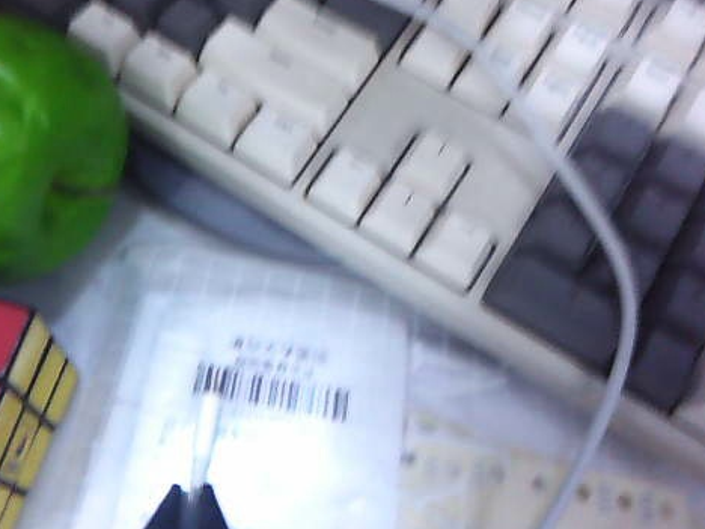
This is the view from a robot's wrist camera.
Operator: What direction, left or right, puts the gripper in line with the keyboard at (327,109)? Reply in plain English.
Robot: Easy: right.
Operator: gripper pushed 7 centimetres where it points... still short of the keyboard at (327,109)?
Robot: Yep.
